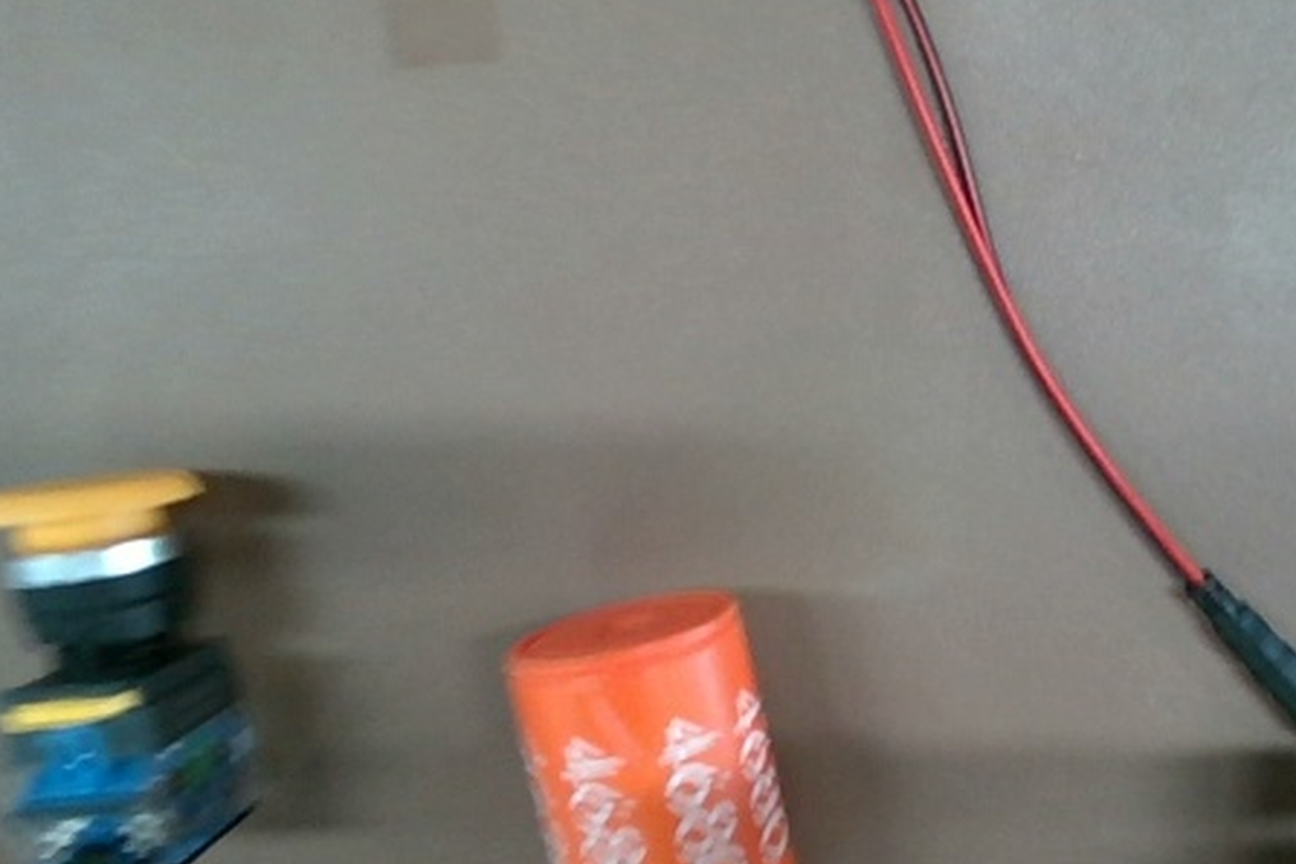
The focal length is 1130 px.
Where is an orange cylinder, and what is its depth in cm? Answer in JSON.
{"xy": [665, 821], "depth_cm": 20.6}
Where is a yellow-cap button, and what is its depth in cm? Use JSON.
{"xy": [102, 679], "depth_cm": 21.5}
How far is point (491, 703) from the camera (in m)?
0.25
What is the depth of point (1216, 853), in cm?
25.1
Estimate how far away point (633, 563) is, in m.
0.24
